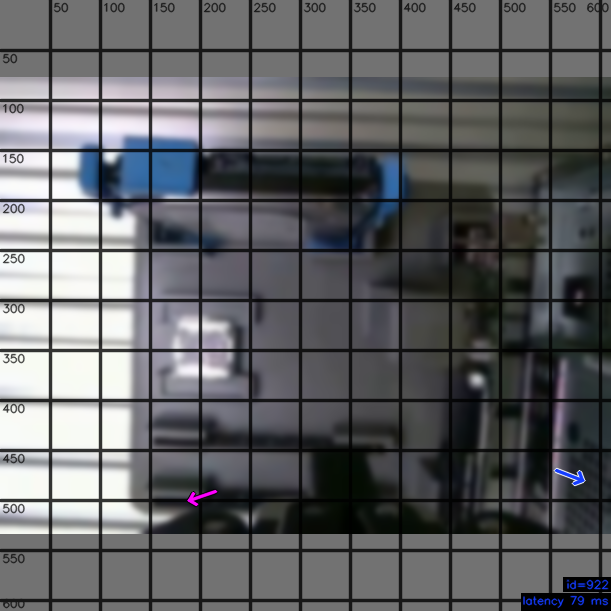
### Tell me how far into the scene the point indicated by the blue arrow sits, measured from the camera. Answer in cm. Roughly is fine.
30 centimeters

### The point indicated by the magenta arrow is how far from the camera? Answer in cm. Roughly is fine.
36 centimeters

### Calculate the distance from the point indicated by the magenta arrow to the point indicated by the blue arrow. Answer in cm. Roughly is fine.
21 centimeters

